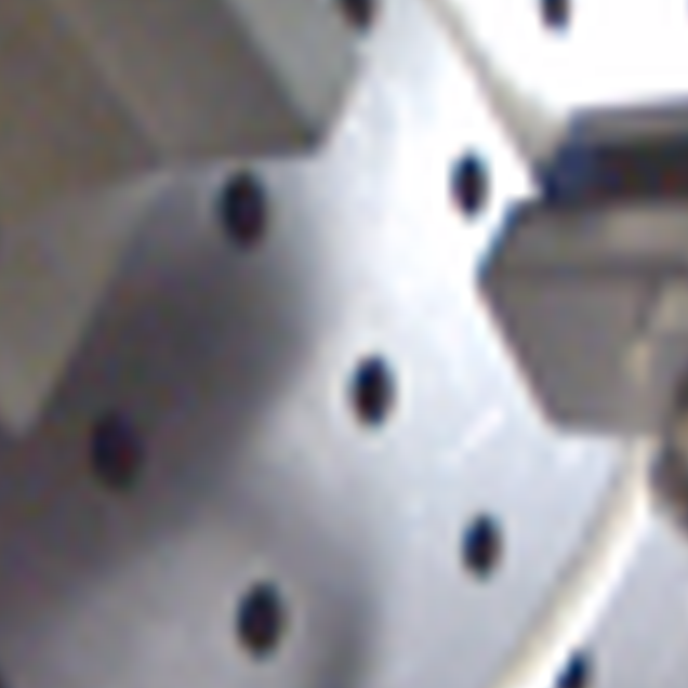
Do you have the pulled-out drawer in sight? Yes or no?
no

